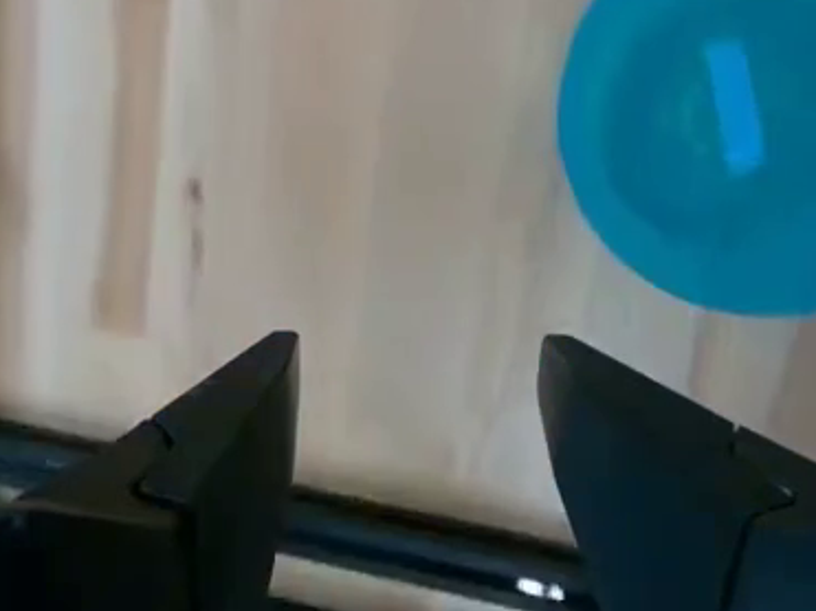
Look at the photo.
- gripper lateral delta to the teal bowl at pixel (792, 97): Right 13.0 centimetres.
- the teal bowl at pixel (792, 97) depth along approach from the fingertips: 14.1 centimetres.
- fingers-to-teal bowl at pixel (792, 97) vertical offset, tool frame: Up 2.2 centimetres.
